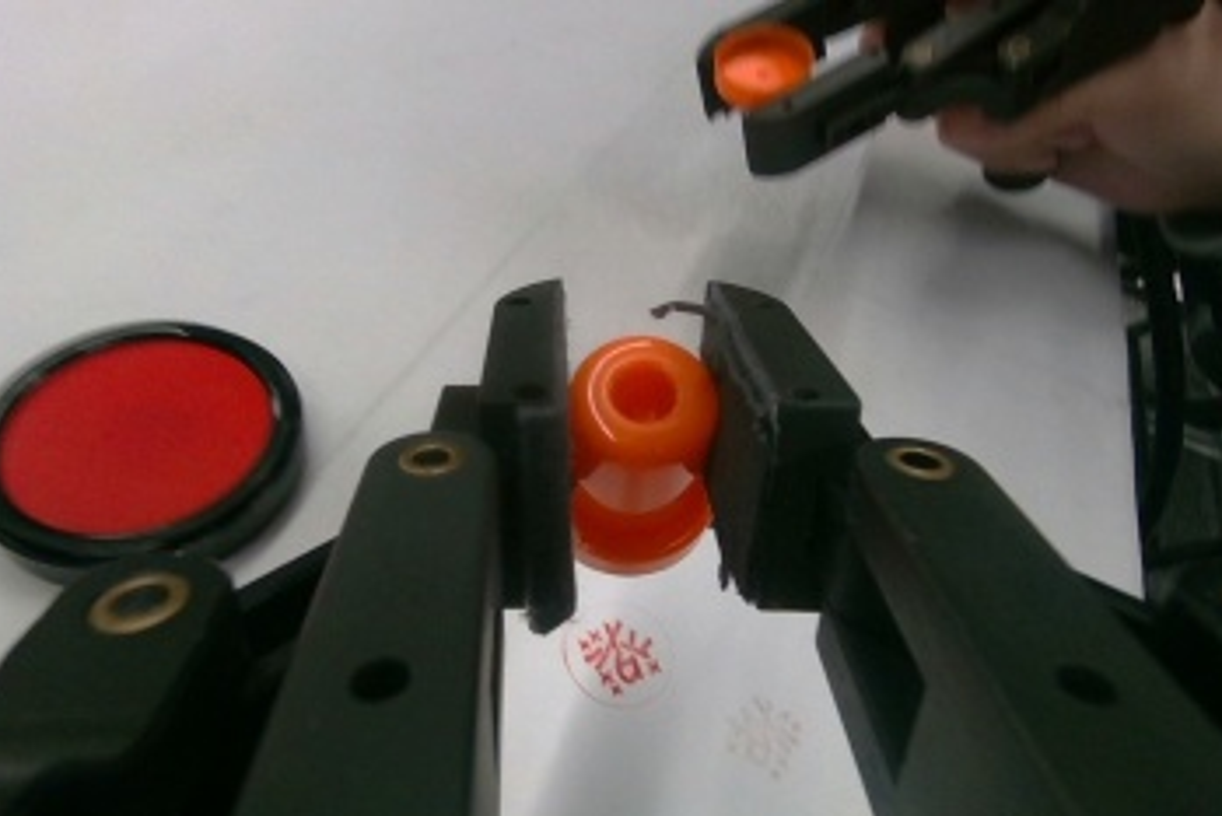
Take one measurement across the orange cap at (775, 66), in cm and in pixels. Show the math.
Actual size ≈ 2.6 cm
Endpoints: (716, 66), (810, 66)
Size in the image = 810 - 716 = 94 px
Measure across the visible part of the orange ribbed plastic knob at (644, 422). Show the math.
Actual size ≈ 3.1 cm
Endpoints: (644, 337), (644, 569)
Size in the image = 569 - 337 = 232 px
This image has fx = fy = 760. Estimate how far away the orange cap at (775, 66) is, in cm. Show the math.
Depth = focal length × actual size / size in the image = 760 × 2.6 / 94 = 21.0 cm
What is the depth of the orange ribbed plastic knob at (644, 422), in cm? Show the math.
Depth = focal length × actual size / size in the image = 760 × 3.1 / 232 = 10.2 cm
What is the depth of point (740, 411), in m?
0.087
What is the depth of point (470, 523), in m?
0.064
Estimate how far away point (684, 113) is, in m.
0.324
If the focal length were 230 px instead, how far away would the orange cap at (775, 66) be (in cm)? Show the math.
Depth = focal length × actual size / size in the image = 230 × 2.6 / 94 = 6.4 cm
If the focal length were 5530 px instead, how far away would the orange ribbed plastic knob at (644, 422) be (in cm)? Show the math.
Depth = focal length × actual size / size in the image = 5530 × 3.1 / 232 = 73.9 cm
